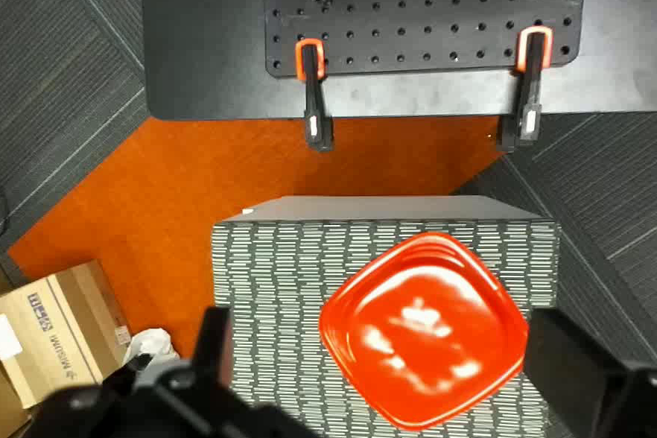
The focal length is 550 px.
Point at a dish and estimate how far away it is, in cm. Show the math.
Location: (425, 332)
Endpoints: (354, 389), (495, 277)
Size in the image = sqrt((495 - 354)^2 + (389 - 277)^2) = 180 px
Real size ≈ 25.9 cm
Depth = focal length * real size / size in the image = 550 * 25.9 / 180 = 79.1 cm
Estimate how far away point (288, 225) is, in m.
0.84
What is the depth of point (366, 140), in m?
1.44
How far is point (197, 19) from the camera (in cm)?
65.5
